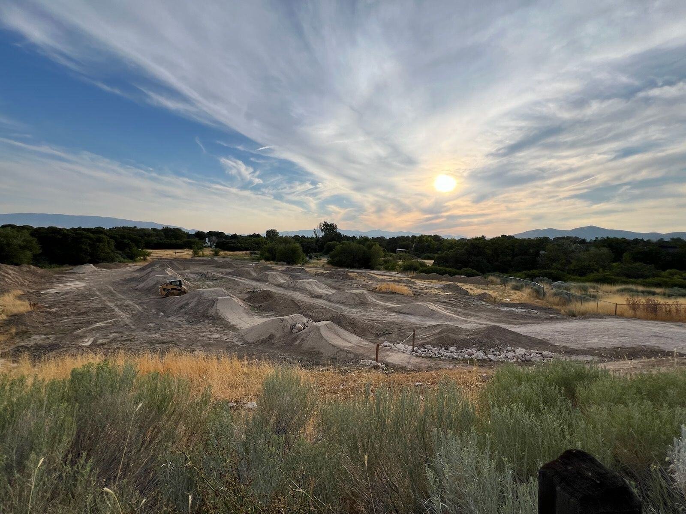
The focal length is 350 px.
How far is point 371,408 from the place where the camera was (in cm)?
362

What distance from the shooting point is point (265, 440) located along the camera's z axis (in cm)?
331

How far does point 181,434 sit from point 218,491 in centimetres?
141

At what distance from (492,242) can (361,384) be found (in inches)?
2037

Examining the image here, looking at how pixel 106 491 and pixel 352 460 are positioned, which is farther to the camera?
pixel 352 460

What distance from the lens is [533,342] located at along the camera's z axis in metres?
15.6

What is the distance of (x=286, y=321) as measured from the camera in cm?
1716

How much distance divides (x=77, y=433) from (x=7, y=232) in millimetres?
52346

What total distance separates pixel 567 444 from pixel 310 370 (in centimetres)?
956

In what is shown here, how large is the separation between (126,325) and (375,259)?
1725 inches

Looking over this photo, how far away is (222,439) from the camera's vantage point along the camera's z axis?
9.61ft

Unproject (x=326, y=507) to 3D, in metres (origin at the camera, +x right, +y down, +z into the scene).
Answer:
(-0.13, 1.87, 2.61)

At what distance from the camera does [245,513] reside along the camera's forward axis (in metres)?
2.16

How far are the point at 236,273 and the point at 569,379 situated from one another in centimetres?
4010

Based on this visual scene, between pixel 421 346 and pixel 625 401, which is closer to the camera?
pixel 625 401

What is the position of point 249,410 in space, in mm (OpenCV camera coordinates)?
(-1508, 2467, 5617)

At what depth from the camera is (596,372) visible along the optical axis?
5602 millimetres

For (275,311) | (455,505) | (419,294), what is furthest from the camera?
(419,294)

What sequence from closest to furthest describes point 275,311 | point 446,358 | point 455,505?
point 455,505 < point 446,358 < point 275,311

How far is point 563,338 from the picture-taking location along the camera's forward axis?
1719 cm

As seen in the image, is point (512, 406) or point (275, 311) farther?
point (275, 311)

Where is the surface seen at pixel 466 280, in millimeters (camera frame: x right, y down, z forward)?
(14815, 2808, 41938)

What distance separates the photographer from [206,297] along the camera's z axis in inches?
899
